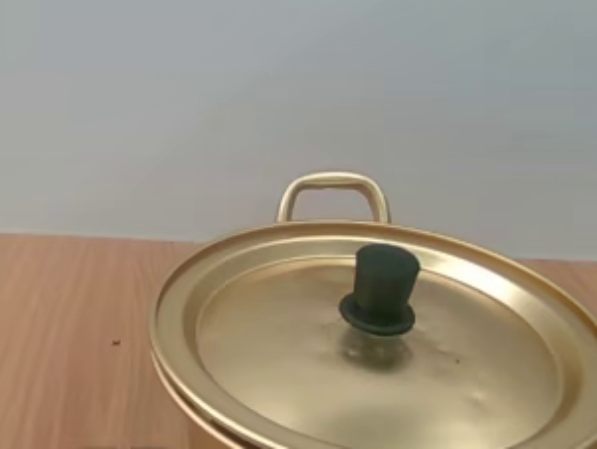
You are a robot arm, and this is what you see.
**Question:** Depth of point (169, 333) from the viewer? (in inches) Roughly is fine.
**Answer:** 11 in

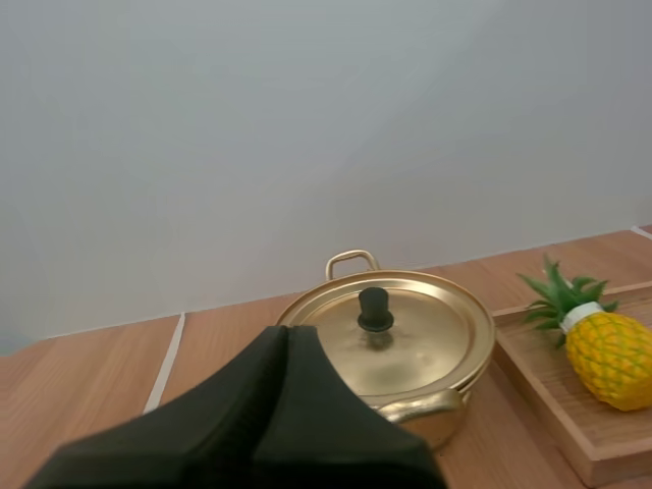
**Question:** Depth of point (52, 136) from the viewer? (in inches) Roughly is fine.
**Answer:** 16 in

